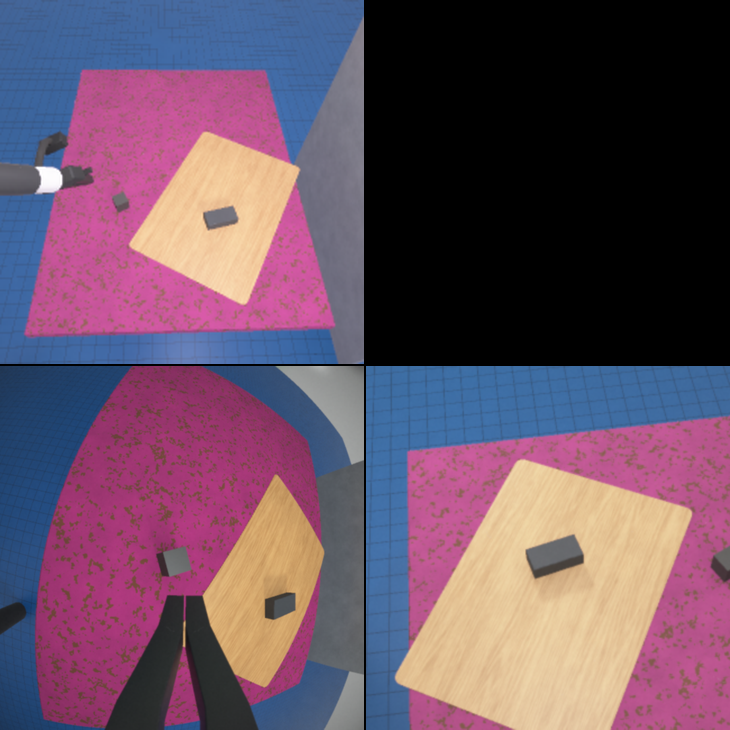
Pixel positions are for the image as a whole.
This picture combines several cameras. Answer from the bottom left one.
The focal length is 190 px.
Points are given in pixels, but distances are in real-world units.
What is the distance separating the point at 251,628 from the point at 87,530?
339 mm

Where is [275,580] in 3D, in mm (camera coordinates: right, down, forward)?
(202, 71, 371)

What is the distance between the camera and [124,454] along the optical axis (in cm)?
26.8

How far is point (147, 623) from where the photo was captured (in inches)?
10.15

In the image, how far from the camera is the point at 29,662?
0.617 meters

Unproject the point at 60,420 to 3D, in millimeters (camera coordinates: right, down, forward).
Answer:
(-731, -770, 789)

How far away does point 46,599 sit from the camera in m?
0.204

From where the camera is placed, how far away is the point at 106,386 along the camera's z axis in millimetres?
914

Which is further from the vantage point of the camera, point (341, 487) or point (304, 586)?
point (341, 487)

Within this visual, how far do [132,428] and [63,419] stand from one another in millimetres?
993

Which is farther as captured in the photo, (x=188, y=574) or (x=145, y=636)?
(x=188, y=574)

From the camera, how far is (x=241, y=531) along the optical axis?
34.5 centimetres

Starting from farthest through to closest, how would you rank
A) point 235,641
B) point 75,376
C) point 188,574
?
point 75,376 → point 235,641 → point 188,574

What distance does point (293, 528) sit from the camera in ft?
1.371

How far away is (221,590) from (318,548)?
39.0 cm

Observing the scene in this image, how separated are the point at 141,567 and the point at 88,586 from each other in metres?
0.080

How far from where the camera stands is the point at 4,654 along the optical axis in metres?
0.557
